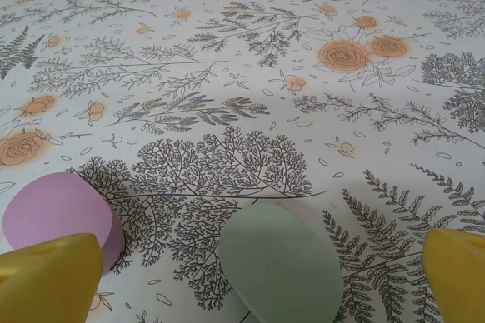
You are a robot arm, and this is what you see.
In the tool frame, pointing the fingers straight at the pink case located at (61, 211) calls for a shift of 10 centimeters left and 3 centimeters down.
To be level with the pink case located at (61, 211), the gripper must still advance 5 centimeters.
